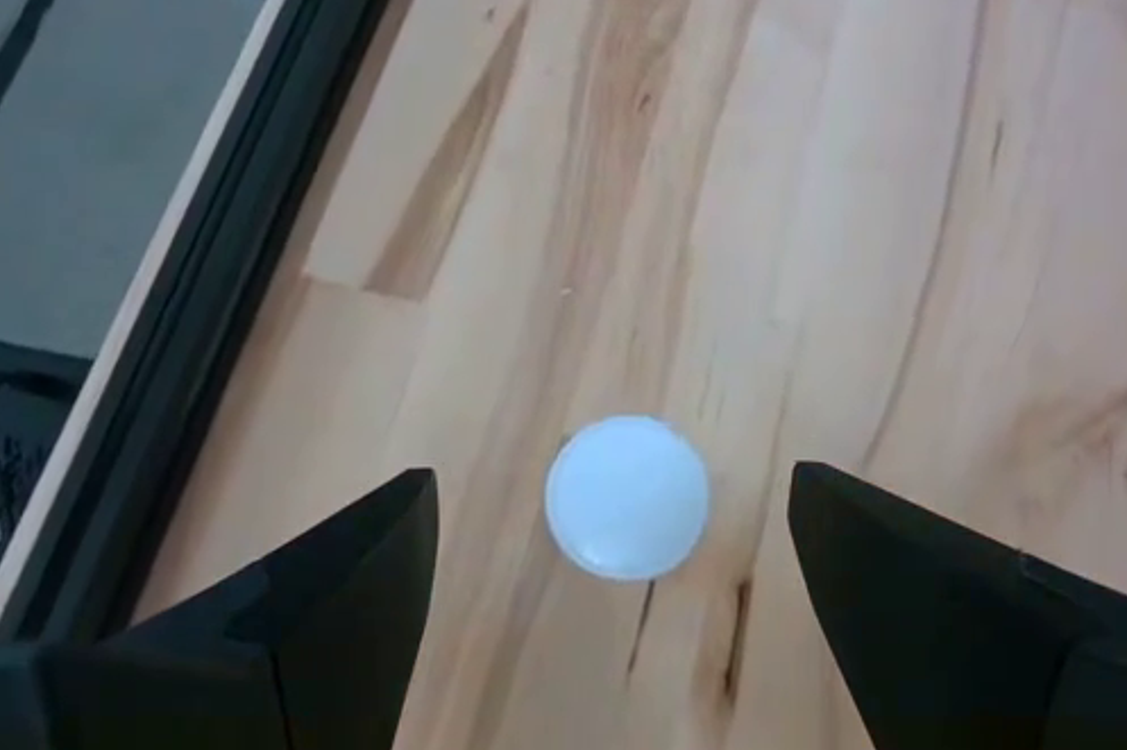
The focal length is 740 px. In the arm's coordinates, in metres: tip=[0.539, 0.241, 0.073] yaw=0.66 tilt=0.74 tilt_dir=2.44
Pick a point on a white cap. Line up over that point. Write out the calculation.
White cap: pixel (629, 499)
Where the gripper would land: (612, 501)
Error right in the picture ≈ 0.002 m
Error up in the picture ≈ 0.000 m
Picture right, in the arm's axes = (cos(yaw), sin(yaw)) = (cos(0.66), sin(0.66)) = (0.790, 0.613)
Picture up, in the arm's axes = (-sin(yaw), cos(yaw)) = (-0.613, 0.790)
Move = error right * picture right + error up * picture up = 0.002 * (0.790, 0.613) + 0.000 * (-0.613, 0.790) = (0.002, 0.001) m
New position = tip + move = (0.539, 0.241) + (0.002, 0.001) = (0.541, 0.242) m
Length of the move = sqrt(0.002^2 + 0.001^2) = 0.002 m
Lined up to begin with (within 0.02 m)? 0.002 < 0.02, so yes
